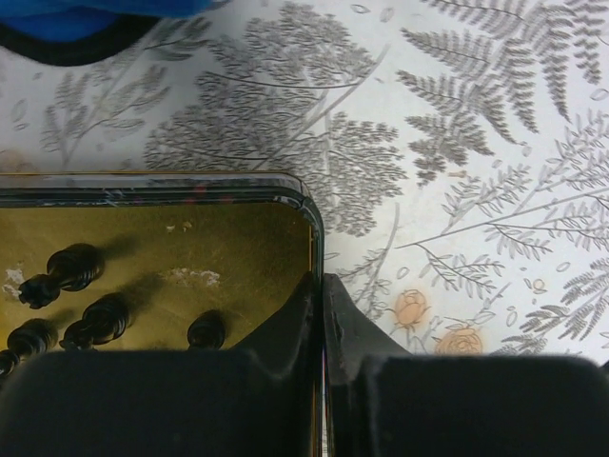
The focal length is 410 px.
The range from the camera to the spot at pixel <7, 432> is 0.03 m.
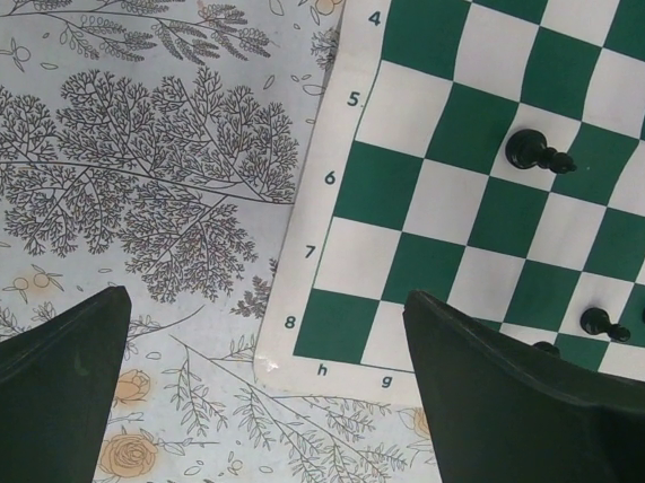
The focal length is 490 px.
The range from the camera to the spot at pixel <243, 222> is 0.23 m.
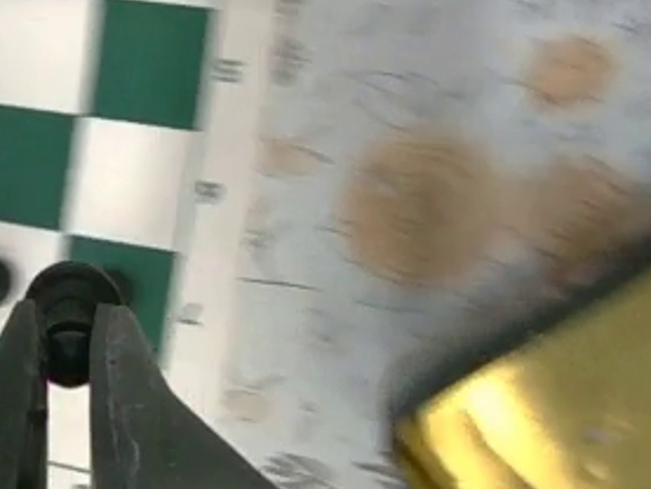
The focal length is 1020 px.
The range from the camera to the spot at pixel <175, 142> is 0.31 m.
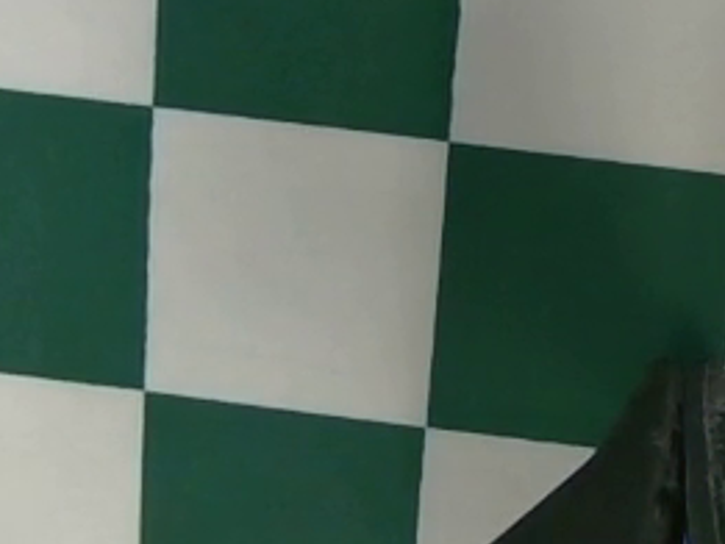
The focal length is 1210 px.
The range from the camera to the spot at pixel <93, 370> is 0.17 m.
